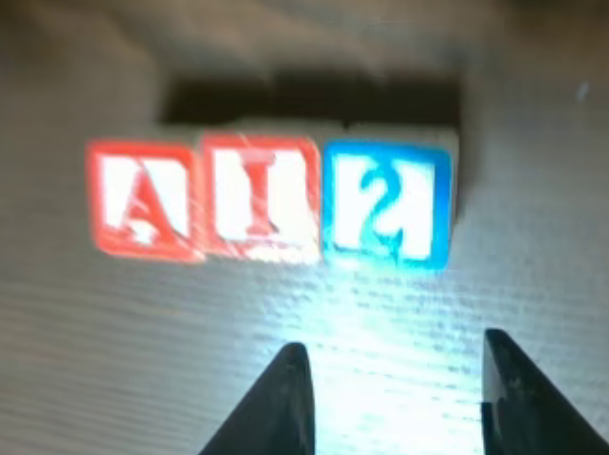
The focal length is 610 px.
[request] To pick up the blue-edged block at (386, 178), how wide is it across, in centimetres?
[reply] About 3 cm.
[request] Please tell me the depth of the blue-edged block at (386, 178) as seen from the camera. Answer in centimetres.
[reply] It's roughly 14 cm from the lens.
